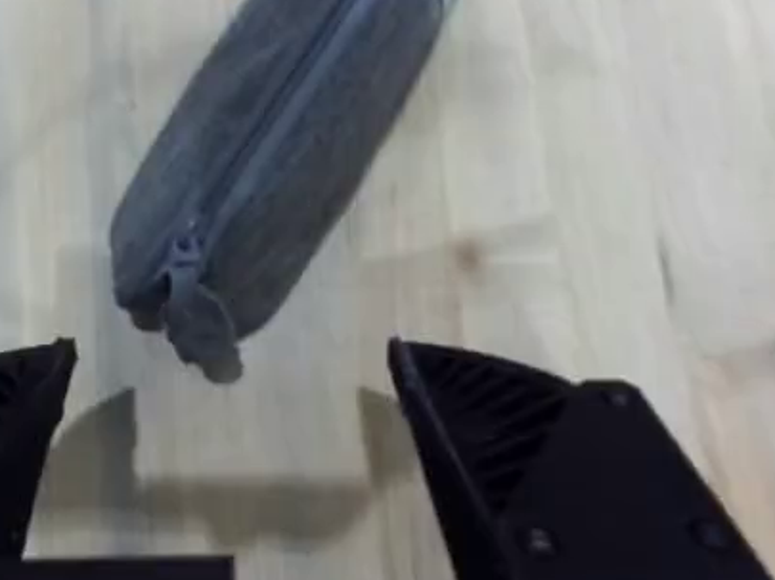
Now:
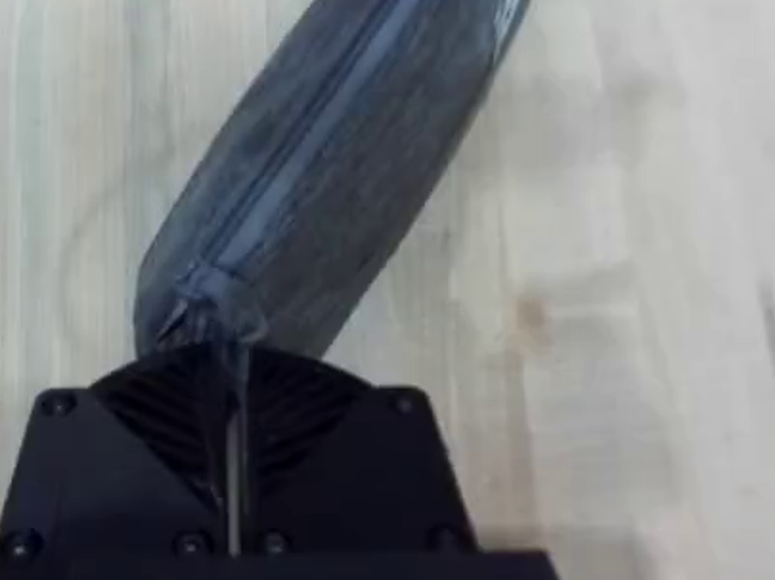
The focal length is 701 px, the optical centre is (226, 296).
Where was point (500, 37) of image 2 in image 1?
[445, 7]
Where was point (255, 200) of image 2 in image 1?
[244, 154]
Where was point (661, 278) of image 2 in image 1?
[577, 228]
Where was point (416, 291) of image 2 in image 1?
[368, 240]
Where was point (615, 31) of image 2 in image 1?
[543, 3]
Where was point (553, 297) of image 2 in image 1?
[488, 245]
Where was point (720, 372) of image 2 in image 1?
[622, 309]
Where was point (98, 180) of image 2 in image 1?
[62, 130]
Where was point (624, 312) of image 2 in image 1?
[546, 258]
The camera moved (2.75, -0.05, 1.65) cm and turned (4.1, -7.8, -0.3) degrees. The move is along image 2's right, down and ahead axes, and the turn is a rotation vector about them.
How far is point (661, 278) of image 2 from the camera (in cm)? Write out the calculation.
Match in image 1: (577, 228)
Lens distortion: small
Corrected for the turn = (577, 228) rotated by (-4.1, 7.8, 0.3) degrees = (704, 277)
Disparity in x = 704 - 661 = 43 px
Pixels from centre = 704 - 226 = 478 px
Depth = (focal length * move right - pixels from centre * move ahead) / disparity = (701 * 2.75 - 478 * 1.65) / 43 = (1927.75 - 788.7) / 43 = 1139.05 / 43 = 26.5 cm
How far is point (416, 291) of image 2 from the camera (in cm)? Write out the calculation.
Match in image 1: (368, 240)
Lens distortion: small
Corrected for the turn = (368, 240) rotated by (-4.1, 7.8, 0.3) degrees = (470, 290)
Disparity in x = 470 - 416 = 54 px
Pixels from centre = 470 - 226 = 244 px
Depth = (focal length * move right - pixels from centre * move ahead) / disparity = (701 * 2.75 - 244 * 1.65) / 54 = (1927.75 - 402.6) / 54 = 1525.15 / 54 = 28.2 cm
